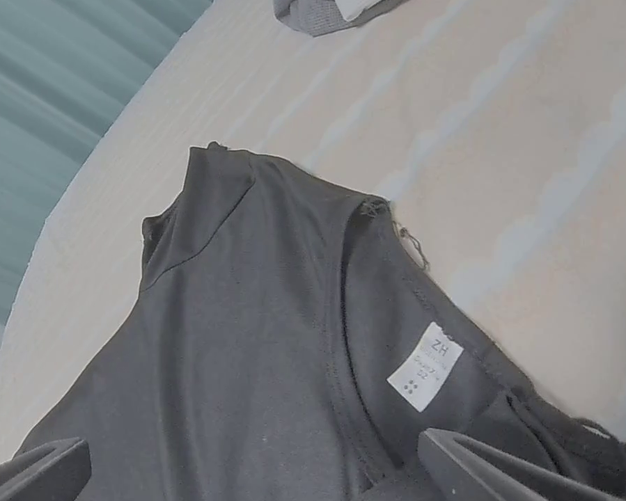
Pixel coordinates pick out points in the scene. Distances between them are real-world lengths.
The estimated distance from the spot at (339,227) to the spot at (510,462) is 0.138m.
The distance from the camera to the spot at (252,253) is 0.243m.
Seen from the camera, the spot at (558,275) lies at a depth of 0.132m.
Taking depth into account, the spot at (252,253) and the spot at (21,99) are 1.630m apart.
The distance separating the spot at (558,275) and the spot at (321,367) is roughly 0.111m.
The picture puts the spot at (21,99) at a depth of 1.157m.
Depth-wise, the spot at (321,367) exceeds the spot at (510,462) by 0.101m.
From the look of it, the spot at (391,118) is 0.228m from the camera.
